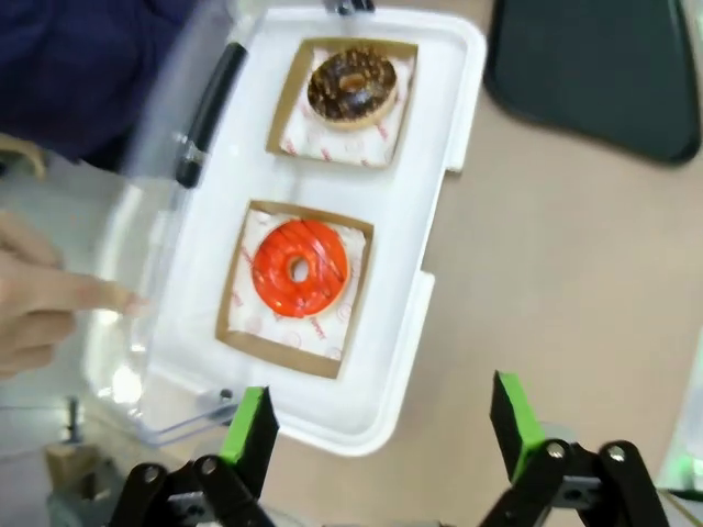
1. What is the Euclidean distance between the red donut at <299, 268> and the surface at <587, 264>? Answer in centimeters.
approximately 27.3 centimeters
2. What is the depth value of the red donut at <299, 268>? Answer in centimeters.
approximately 37.0 centimeters
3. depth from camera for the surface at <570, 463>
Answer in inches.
approximately 3.2 inches
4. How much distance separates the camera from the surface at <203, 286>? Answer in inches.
approximately 16.5 inches
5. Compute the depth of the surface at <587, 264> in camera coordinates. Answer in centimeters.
approximately 33.0 centimeters
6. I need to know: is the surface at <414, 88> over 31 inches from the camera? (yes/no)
no
